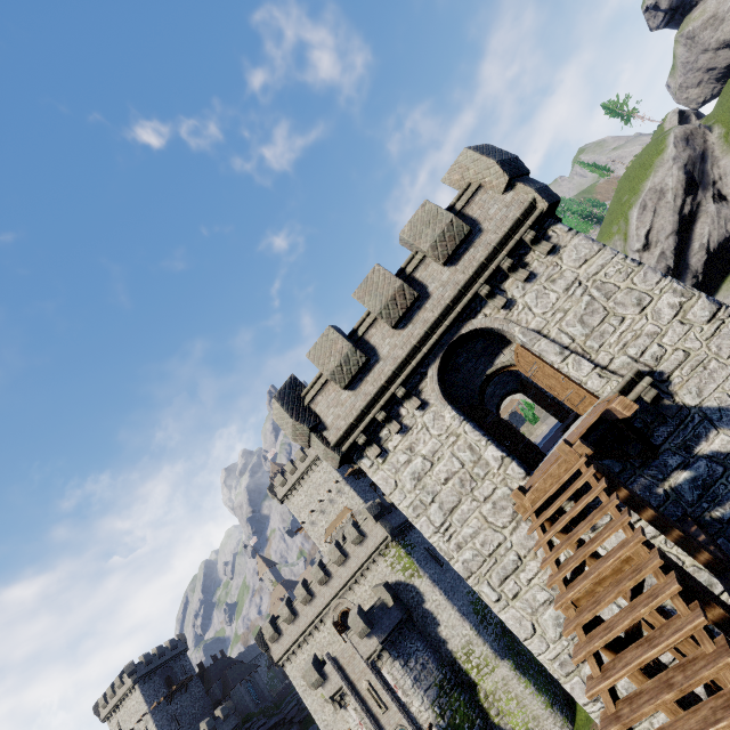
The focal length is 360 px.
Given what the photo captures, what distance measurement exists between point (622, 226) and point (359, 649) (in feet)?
226

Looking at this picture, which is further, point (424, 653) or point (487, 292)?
point (424, 653)

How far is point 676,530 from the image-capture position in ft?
20.8

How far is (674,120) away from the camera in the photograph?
68.8m

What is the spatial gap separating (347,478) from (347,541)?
1425 centimetres

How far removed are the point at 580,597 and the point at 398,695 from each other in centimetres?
3599

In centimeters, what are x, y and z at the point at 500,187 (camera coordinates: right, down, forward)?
(410, -538, 1107)

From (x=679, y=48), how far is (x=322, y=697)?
11381cm

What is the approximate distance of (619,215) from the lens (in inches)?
2381

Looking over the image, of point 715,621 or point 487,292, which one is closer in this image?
point 715,621

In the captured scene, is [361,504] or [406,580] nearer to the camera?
[406,580]

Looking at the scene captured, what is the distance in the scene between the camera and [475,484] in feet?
34.4

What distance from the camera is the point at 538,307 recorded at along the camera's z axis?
34.9 ft

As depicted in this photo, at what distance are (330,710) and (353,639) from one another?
10.7m

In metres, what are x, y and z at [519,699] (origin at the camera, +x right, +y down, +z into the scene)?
(12.82, 27.77, 30.28)

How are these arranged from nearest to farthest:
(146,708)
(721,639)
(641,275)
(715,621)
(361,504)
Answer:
1. (721,639)
2. (715,621)
3. (641,275)
4. (361,504)
5. (146,708)

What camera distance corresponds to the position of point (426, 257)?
465 inches

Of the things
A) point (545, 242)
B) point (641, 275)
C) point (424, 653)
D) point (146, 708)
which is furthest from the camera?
point (146, 708)

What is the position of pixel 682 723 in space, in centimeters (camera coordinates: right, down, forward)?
(322, 364, 370)

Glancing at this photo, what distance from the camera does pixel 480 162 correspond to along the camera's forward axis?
11.2m

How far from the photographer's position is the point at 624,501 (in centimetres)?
675

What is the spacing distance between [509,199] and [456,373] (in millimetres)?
5608

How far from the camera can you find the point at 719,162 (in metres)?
53.4
